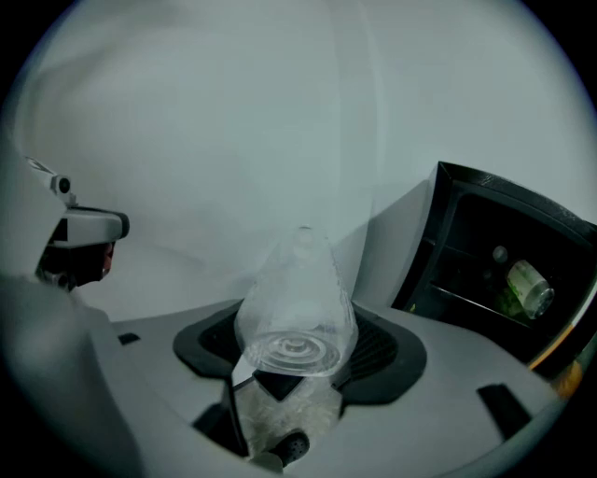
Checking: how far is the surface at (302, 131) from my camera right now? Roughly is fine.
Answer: 37 centimetres.
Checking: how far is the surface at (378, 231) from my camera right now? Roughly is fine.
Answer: 55 centimetres.
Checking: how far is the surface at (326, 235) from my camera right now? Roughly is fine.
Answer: 61 centimetres.
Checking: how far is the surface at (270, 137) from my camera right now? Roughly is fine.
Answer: 32 centimetres.
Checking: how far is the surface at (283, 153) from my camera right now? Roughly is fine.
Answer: 36 centimetres.
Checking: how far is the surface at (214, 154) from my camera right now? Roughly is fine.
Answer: 25 centimetres.
